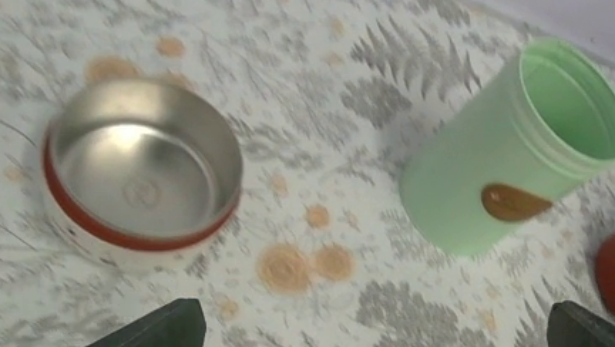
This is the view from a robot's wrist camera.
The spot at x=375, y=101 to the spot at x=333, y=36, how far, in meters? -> Around 0.075m.
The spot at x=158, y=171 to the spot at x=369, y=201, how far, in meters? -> Around 0.165m.
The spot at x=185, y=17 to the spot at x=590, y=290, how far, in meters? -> Around 0.434m.
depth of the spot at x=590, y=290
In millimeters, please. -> 547mm, roughly.
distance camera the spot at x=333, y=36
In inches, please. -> Its depth is about 22.9in.
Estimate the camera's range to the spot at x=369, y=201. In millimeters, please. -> I'd estimate 497mm.
